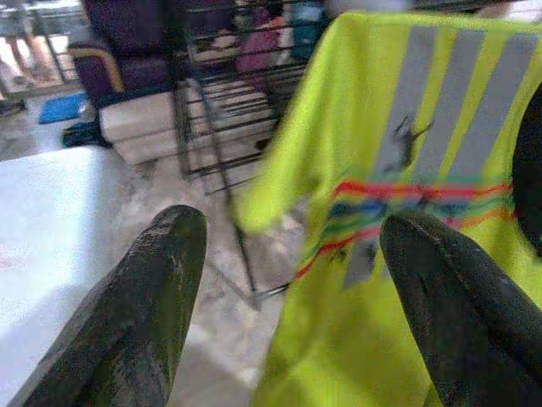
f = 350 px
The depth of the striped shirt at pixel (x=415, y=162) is 0.31 metres.
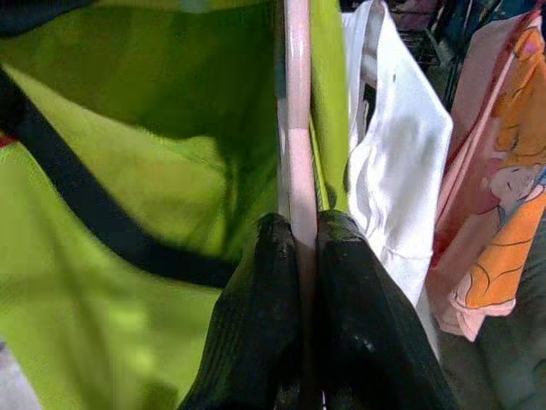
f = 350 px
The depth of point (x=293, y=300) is 0.06 metres.
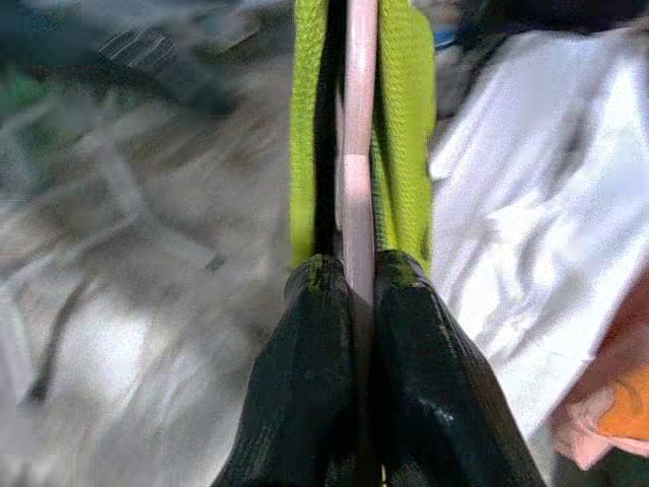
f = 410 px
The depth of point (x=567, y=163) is 0.52 metres.
